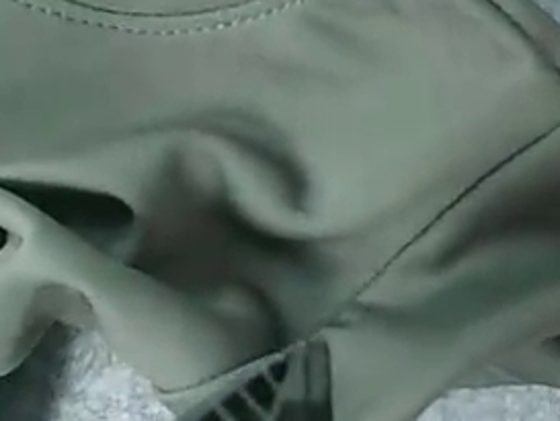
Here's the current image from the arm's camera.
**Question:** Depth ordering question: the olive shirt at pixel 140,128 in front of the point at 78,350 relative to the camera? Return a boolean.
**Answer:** True

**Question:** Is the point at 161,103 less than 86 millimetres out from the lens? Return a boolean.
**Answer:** False

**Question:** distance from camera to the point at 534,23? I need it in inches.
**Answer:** 6.8 inches.

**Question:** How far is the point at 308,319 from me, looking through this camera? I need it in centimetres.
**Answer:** 18.8 centimetres.

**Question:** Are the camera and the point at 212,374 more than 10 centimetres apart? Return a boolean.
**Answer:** True

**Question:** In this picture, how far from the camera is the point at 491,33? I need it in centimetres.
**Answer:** 16.9 centimetres.

